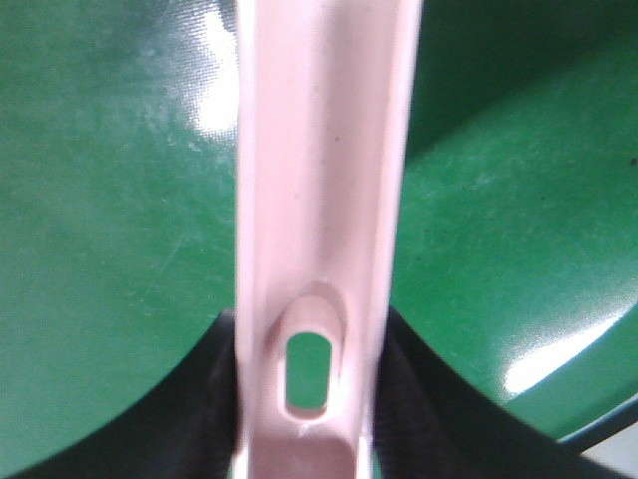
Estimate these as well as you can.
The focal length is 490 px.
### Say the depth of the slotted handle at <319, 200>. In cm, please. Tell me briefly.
Depth: 11.2 cm.

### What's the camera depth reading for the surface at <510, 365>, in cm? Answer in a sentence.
I'd estimate 23.2 cm.

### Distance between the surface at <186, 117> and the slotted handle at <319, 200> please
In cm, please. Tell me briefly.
8.5 cm

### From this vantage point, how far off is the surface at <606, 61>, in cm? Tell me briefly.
Approximately 15.0 cm.

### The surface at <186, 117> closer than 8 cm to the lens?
no

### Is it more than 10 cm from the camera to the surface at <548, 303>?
yes

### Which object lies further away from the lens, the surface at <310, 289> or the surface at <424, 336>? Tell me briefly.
The surface at <424, 336>, I'd say.

